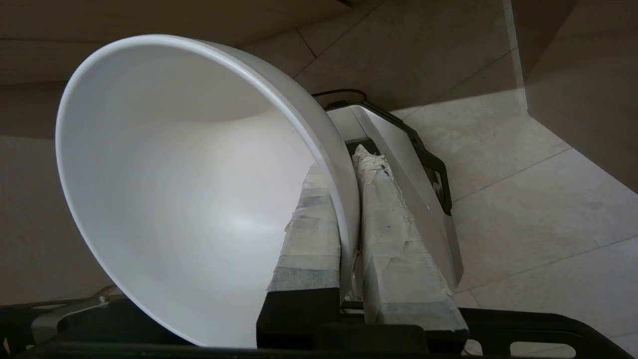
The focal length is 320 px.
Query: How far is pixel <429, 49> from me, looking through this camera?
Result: Maybe 97 cm.
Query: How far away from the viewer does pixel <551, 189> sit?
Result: Maybe 100 cm.
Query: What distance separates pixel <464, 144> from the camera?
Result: About 104 cm.
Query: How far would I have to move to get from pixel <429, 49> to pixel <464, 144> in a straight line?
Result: 32 cm or so.
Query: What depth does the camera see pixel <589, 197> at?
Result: It's about 98 cm away.
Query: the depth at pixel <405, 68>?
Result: 101 cm.
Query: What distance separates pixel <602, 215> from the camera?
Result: About 98 cm from the camera.
